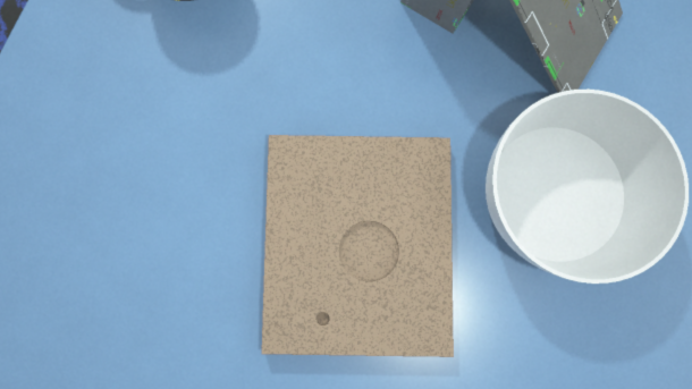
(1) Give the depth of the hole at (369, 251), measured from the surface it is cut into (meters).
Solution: About 0.004 m
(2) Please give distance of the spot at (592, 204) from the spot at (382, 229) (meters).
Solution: About 0.170 m
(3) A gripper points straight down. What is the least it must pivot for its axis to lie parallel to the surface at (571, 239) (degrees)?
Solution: About 90°
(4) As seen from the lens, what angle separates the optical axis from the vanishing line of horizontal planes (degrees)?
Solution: About 84°
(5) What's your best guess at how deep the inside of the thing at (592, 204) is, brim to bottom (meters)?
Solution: About 0.061 m
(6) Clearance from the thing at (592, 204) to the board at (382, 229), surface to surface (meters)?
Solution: About 0.026 m
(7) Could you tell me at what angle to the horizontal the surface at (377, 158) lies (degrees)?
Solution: About 0°
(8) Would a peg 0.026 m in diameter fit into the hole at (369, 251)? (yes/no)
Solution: Yes
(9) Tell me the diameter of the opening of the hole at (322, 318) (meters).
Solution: About 0.010 m
